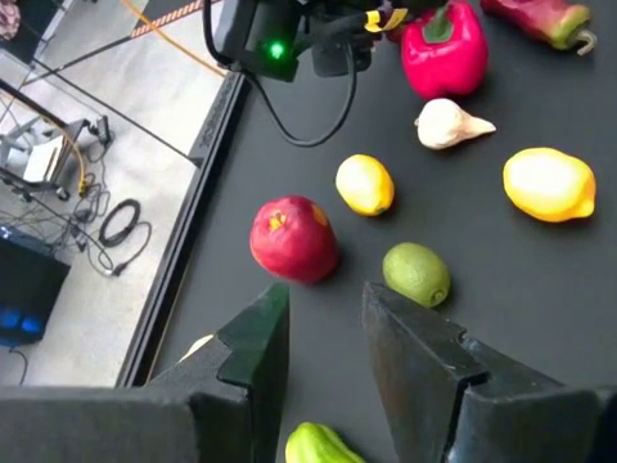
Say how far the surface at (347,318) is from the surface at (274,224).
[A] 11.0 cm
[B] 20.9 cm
[A]
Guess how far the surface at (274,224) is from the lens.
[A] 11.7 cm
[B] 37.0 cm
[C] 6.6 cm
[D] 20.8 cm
[B]
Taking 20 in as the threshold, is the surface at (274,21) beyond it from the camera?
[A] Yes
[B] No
[B]
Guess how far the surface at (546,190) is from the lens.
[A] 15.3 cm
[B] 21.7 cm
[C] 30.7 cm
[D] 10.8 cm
[C]
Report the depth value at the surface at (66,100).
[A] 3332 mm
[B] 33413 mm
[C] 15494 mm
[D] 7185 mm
[A]
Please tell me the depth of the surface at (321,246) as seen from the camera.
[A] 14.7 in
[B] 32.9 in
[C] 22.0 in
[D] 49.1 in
[A]
